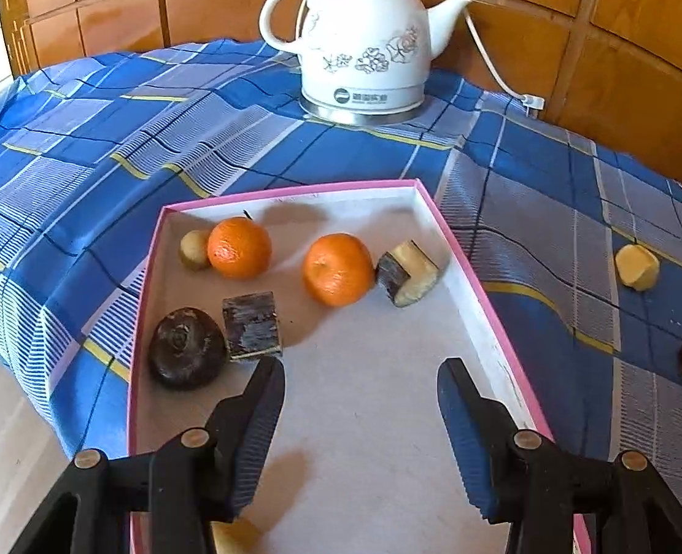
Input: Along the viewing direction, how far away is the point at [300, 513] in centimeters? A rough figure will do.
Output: 15cm.
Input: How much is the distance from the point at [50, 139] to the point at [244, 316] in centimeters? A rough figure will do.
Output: 48cm.
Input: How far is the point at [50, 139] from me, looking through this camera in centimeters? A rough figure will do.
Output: 39cm.
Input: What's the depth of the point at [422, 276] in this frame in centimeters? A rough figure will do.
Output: 21cm.
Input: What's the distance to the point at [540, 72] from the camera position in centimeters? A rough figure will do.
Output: 43cm.
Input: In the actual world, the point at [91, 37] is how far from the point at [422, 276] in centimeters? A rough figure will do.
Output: 107cm.
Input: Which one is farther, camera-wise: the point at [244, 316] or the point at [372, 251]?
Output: The point at [372, 251].
